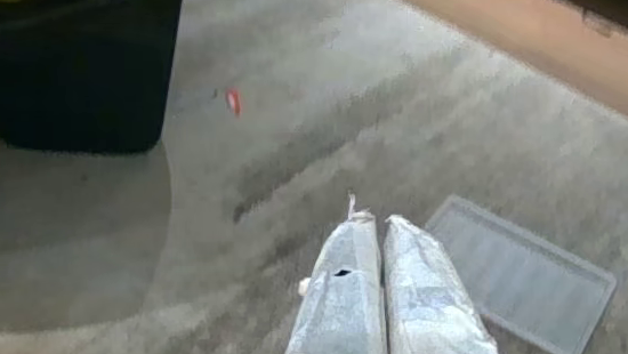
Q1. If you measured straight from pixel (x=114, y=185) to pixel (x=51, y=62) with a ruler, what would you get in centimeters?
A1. Around 18.8 centimetres

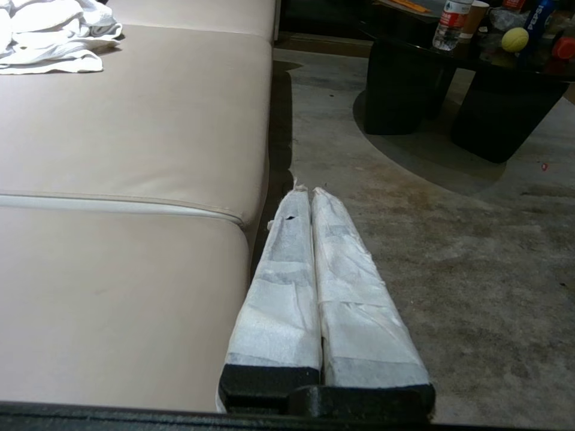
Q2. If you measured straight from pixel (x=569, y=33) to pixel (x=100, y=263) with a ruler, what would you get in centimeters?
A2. Around 155.2 centimetres

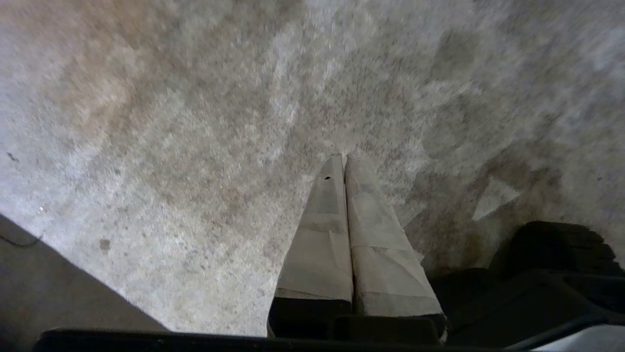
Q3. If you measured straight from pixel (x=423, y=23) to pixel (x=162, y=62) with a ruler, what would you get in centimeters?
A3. Around 36.0 centimetres

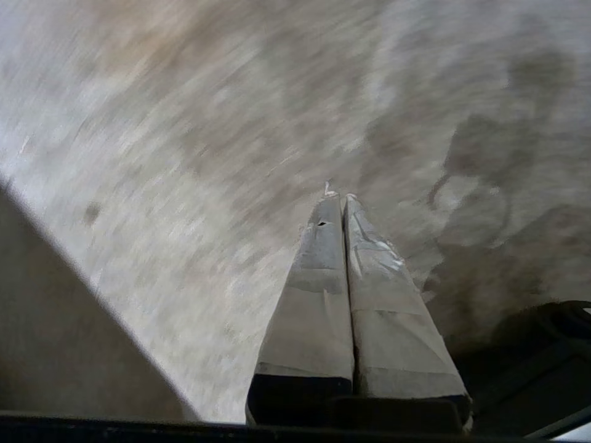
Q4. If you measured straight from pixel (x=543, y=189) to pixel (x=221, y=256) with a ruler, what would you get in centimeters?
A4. Around 40.9 centimetres

